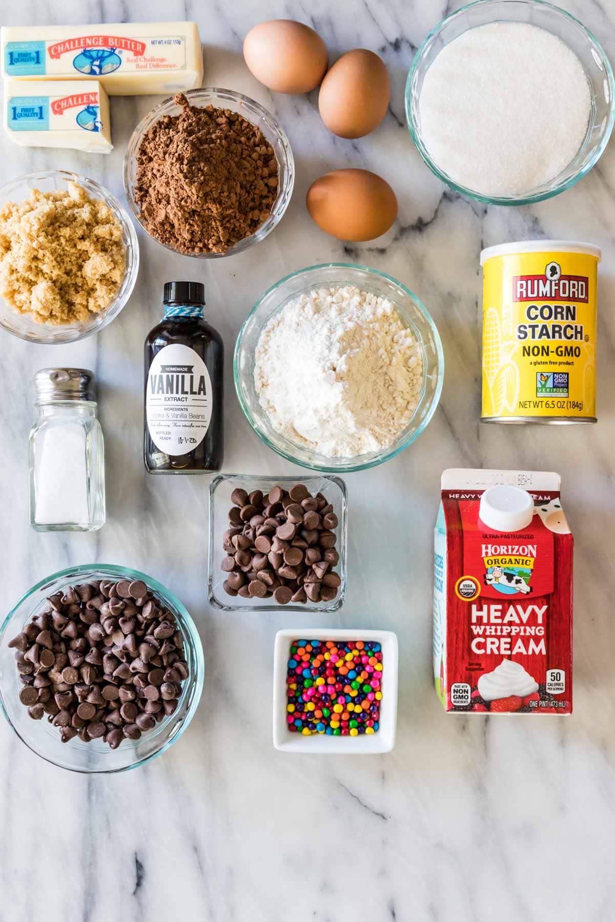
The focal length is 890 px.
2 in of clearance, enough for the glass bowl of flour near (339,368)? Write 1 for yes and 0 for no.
0

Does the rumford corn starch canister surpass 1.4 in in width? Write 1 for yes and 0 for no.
1

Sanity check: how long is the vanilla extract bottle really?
4.6 in

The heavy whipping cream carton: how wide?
3.2 in

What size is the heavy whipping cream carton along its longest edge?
5.6 in

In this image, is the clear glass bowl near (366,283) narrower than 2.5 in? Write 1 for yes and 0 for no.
0

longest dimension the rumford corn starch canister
4.2 in

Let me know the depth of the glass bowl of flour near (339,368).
19.9 in

